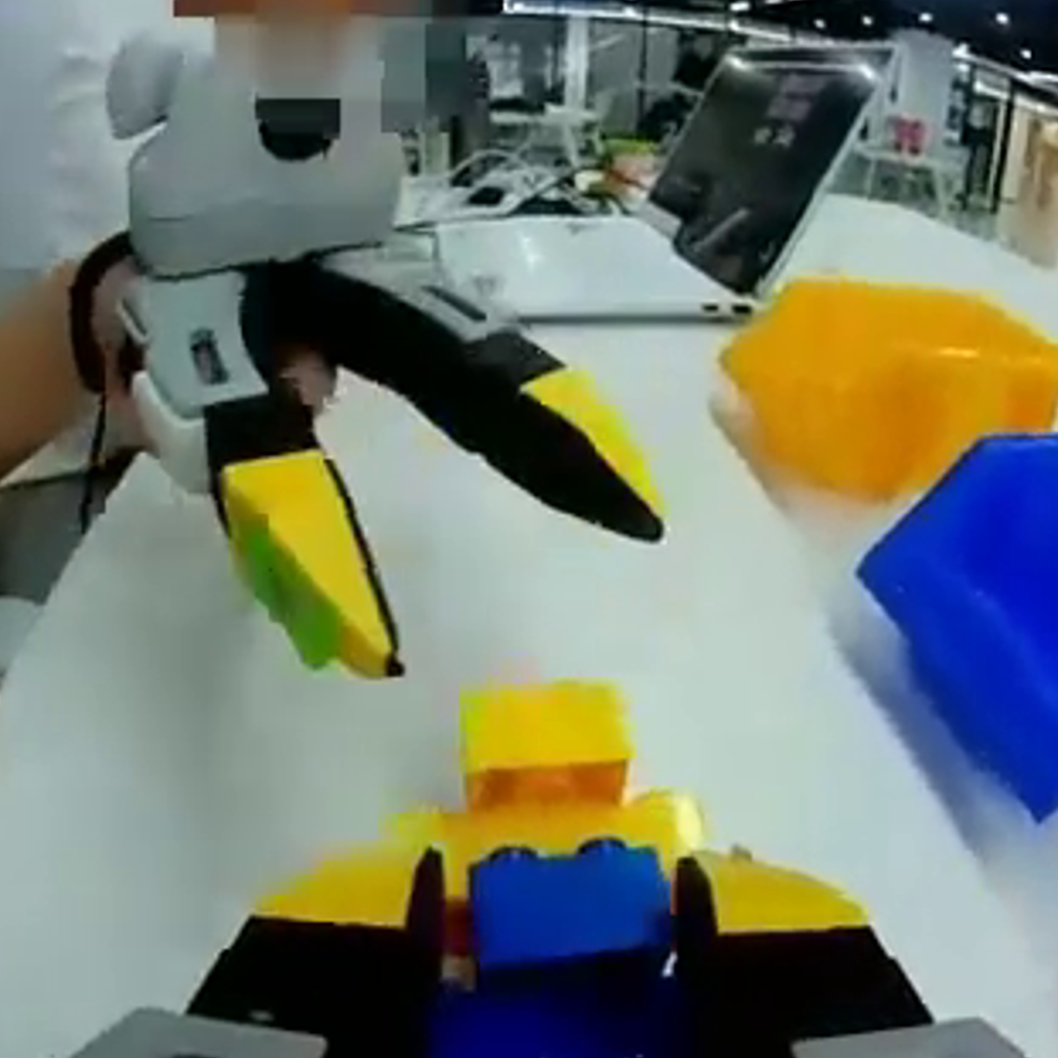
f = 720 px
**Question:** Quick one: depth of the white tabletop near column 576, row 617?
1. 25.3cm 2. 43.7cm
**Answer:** 1.

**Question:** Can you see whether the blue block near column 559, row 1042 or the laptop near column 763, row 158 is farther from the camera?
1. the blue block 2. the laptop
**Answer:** 2.

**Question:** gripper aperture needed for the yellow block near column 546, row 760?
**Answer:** 3.2cm

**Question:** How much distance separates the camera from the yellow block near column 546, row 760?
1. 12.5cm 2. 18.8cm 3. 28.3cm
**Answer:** 1.

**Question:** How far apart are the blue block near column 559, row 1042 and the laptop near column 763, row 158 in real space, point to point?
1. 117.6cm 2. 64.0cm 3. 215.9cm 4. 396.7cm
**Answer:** 2.

